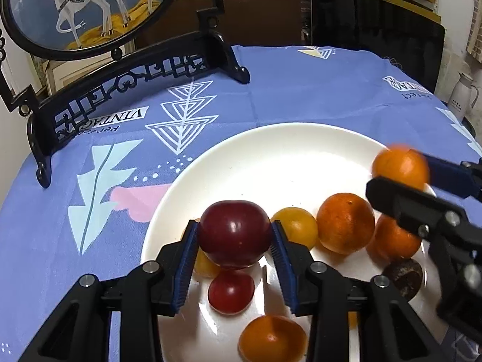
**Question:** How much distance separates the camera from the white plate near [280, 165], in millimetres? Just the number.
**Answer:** 203

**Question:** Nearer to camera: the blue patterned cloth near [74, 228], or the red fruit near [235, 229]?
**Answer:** red fruit

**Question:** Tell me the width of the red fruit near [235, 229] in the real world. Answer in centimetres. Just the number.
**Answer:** 3.7

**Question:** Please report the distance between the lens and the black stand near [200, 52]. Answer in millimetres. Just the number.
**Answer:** 350

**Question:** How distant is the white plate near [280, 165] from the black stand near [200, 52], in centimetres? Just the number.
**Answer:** 27.9

